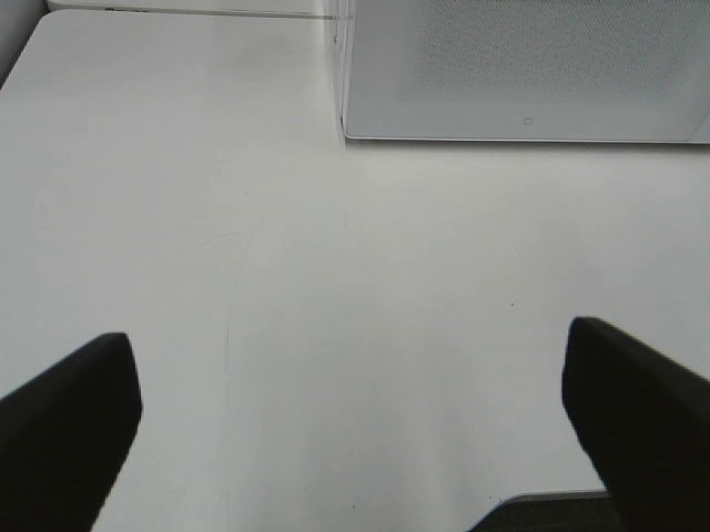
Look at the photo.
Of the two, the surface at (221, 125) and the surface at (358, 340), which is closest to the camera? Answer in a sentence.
The surface at (358, 340) is in front.
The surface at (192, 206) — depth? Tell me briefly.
Looks like 18.9 inches.
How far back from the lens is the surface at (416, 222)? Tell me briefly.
Maybe 19.1 inches.
